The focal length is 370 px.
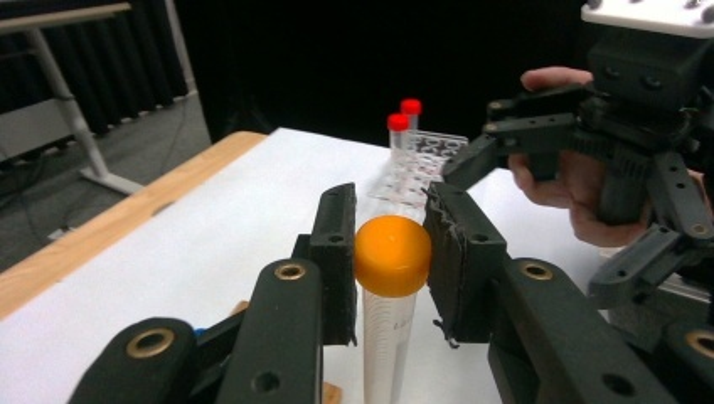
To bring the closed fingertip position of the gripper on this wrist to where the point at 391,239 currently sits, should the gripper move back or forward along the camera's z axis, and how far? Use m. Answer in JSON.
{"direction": "back", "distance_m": 0.020}

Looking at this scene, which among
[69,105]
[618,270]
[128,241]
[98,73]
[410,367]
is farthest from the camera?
[98,73]

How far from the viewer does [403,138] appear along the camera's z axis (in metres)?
0.38

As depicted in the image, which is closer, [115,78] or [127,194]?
[127,194]

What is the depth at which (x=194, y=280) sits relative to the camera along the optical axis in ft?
1.21

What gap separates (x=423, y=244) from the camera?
0.09 m

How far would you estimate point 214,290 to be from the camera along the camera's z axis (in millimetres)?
357

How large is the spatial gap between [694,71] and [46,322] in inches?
19.25

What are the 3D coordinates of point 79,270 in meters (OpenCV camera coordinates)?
(-0.289, 0.070, 0.378)

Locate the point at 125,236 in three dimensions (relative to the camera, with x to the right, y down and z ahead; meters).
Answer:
(-0.269, 0.039, 0.422)

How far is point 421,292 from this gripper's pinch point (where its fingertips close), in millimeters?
258

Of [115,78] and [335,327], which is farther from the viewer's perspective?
[115,78]

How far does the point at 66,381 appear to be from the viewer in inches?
11.14

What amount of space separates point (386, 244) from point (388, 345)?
0.143 ft

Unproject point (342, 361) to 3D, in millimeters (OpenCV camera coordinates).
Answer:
(-12, 128, 296)

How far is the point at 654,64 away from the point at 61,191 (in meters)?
2.07

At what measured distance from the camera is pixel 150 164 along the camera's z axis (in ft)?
6.00

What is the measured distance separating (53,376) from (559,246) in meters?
0.49

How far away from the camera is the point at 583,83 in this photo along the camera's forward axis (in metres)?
0.23

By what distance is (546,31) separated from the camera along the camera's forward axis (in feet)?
2.59

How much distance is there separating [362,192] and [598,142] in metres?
0.32

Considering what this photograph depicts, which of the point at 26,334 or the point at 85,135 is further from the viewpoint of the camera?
the point at 85,135

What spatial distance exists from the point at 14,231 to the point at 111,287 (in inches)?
59.16

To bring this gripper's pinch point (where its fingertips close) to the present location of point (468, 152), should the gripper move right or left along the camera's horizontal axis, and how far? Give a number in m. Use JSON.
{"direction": "right", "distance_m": 0.058}

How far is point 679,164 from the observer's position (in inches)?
6.60

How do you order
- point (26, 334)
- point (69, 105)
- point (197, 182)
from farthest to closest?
point (69, 105)
point (197, 182)
point (26, 334)

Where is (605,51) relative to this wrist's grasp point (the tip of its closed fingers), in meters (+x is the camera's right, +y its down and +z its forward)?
(0.114, -0.083, 0.067)
